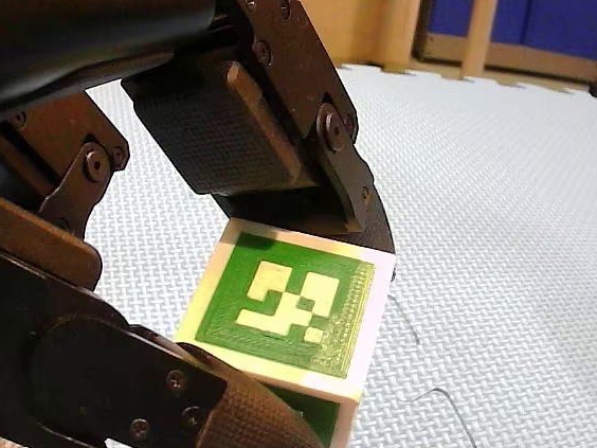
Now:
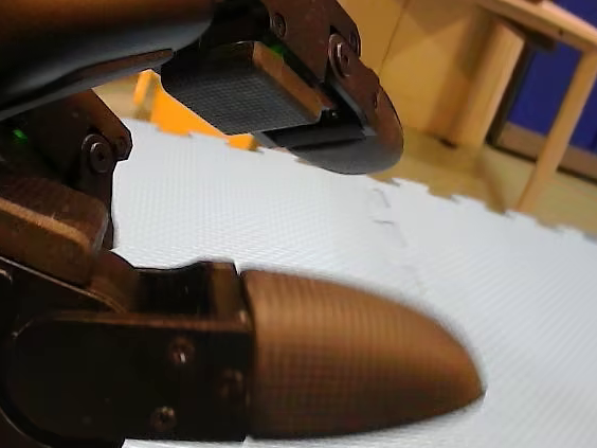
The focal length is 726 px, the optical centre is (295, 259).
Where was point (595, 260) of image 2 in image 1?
[520, 101]
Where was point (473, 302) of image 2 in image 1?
[379, 147]
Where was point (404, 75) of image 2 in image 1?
[316, 9]
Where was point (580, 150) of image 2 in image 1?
[510, 46]
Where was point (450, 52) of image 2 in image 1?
out of view
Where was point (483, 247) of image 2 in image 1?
[386, 101]
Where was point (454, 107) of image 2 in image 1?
[373, 29]
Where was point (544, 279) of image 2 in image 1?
[462, 121]
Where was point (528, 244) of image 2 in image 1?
[440, 94]
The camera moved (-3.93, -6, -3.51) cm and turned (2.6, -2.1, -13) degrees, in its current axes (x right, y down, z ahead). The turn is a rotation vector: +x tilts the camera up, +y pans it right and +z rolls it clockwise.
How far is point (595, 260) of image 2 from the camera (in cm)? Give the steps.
Same point in image 1: (520, 101)
Lens distortion: too large to triangulate
Depth ~ 60.9 cm
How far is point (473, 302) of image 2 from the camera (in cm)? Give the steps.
Same point in image 1: (379, 147)
Lens distortion: too large to triangulate
Depth ~ 45.8 cm
